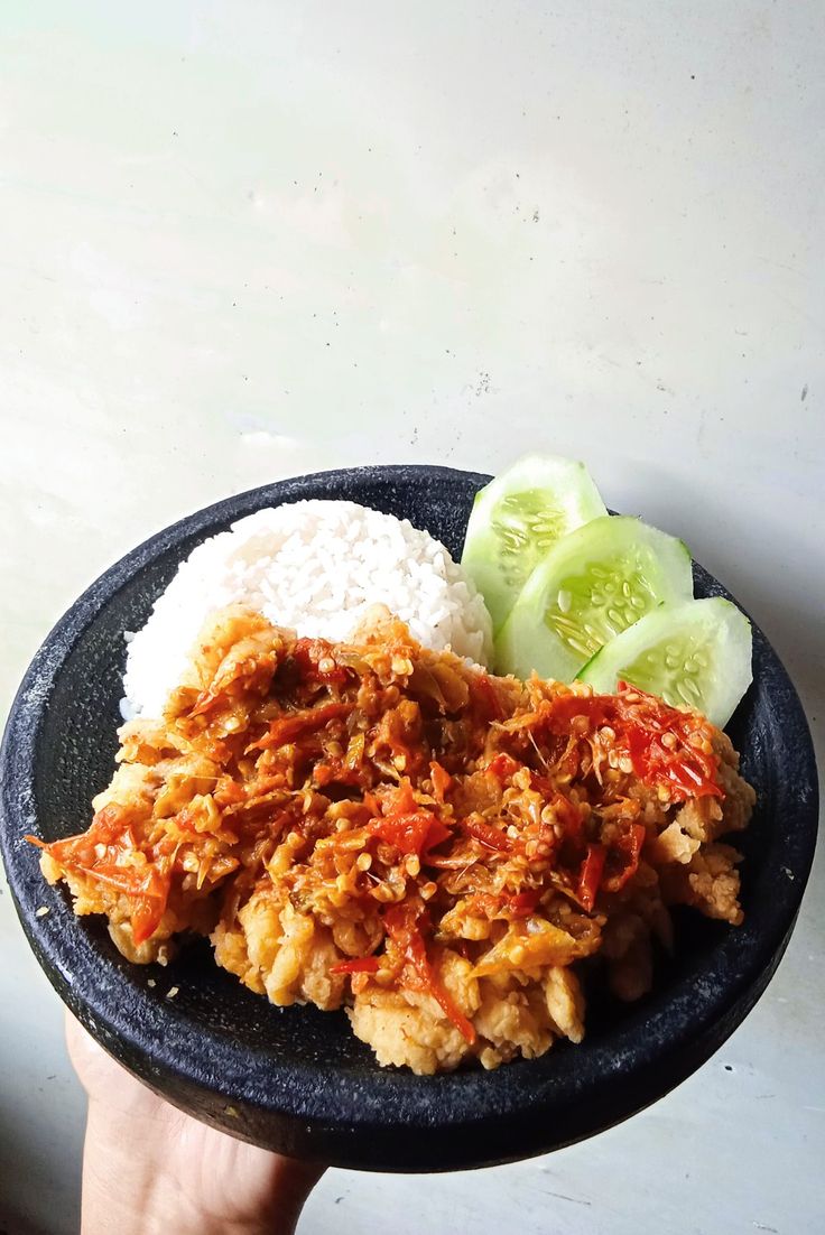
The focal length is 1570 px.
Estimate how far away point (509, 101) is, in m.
0.380
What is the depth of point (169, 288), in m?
0.442
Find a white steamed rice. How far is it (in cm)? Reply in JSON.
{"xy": [307, 588], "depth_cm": 40.2}
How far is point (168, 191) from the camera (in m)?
0.424
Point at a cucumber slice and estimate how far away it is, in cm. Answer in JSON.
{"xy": [592, 594], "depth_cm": 39.0}
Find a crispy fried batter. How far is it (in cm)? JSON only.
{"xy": [408, 835], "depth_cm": 32.7}
